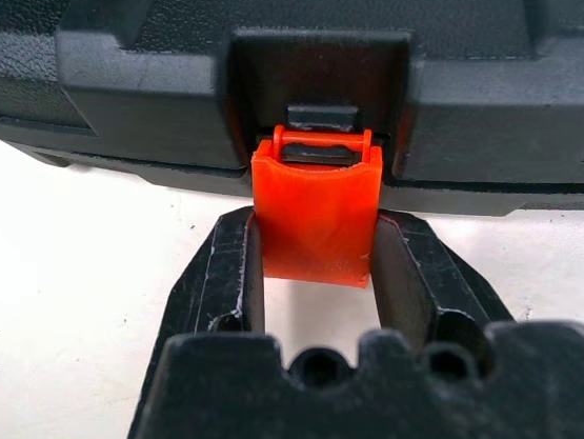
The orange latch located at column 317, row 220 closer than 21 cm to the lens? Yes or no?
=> Yes.
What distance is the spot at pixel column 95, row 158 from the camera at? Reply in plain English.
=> 11.4 cm from the camera.
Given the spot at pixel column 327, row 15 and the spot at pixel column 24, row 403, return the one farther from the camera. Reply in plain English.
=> The spot at pixel column 24, row 403 is the more distant one.
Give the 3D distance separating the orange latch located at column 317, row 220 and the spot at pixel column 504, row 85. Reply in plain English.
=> Best guess: 4.6 cm.
